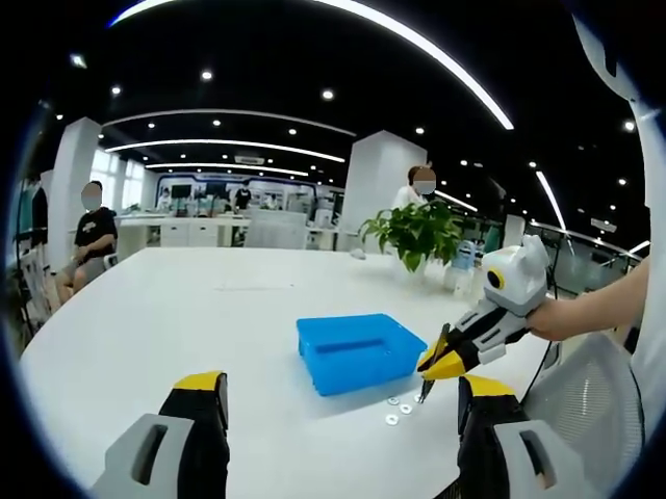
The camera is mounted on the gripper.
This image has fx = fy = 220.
The camera sees the surface at (329, 93) at a depth of 222.5 cm.
Comparing the surface at (284, 195) and the surface at (283, 289), the more distant object is the surface at (284, 195).
Of the surface at (232, 312) and the surface at (401, 427), the more distant from the viewpoint is the surface at (232, 312).
